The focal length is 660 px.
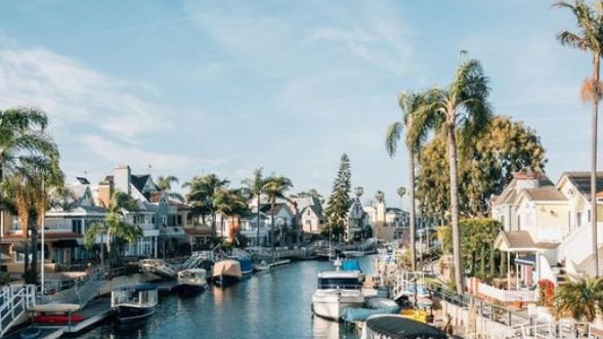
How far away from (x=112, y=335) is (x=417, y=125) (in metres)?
24.4

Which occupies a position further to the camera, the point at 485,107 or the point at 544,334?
the point at 485,107

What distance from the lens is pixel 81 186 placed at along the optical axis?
79.5 m

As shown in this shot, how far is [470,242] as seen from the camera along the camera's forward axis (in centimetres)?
5510

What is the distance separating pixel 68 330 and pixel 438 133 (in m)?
27.8

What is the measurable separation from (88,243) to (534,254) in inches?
1709

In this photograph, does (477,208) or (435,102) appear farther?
(477,208)

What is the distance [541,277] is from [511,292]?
17.7 feet

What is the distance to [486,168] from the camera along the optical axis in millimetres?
73133

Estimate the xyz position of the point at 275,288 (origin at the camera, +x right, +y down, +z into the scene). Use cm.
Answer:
(-283, 1317, 7293)

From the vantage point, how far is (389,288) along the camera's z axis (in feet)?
189

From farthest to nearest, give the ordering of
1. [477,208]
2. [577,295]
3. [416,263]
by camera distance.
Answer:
[477,208]
[416,263]
[577,295]

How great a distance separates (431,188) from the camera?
79.0 metres

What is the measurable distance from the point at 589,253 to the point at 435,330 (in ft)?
51.2

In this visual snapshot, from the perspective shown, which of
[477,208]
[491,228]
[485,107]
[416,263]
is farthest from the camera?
[477,208]

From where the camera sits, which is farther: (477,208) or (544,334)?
(477,208)

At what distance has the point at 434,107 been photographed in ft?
142

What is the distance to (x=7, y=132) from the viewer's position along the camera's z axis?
131 feet

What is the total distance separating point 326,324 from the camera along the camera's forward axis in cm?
4751

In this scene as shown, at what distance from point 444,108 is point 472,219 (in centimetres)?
1643

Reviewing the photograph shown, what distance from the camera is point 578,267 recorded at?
39.9 meters

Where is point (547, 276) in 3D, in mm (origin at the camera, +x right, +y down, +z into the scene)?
(15761, 6834, 42358)

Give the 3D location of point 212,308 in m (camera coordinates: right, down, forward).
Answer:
(-7.65, 11.96, 56.39)
